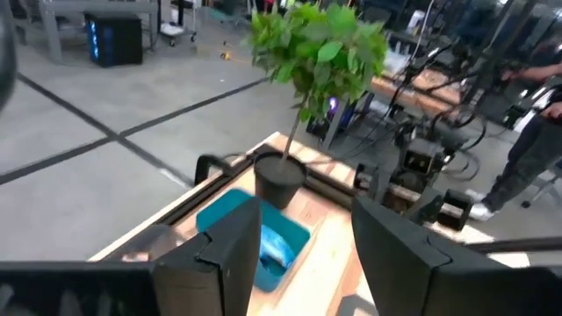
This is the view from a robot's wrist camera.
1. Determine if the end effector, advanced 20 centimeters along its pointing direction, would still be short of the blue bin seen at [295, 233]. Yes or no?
yes
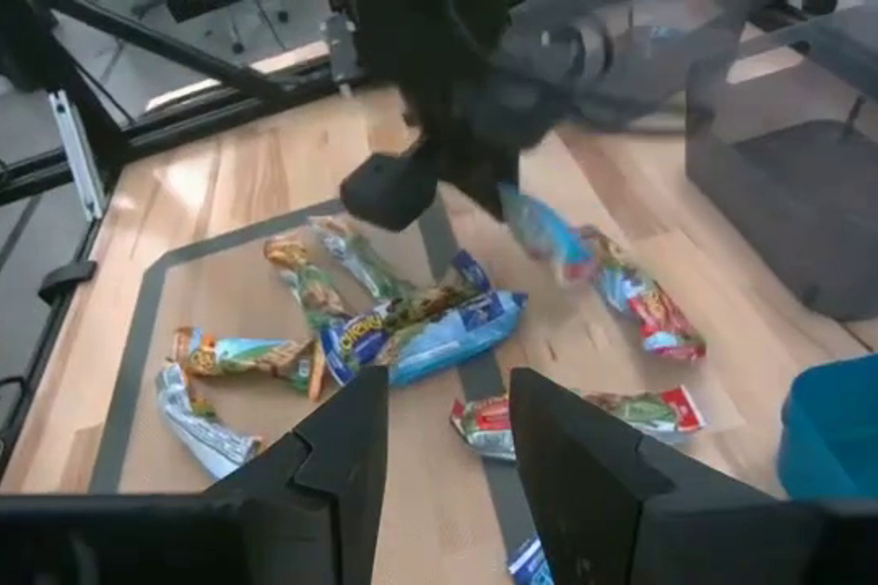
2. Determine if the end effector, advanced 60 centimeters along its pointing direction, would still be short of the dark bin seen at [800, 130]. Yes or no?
no
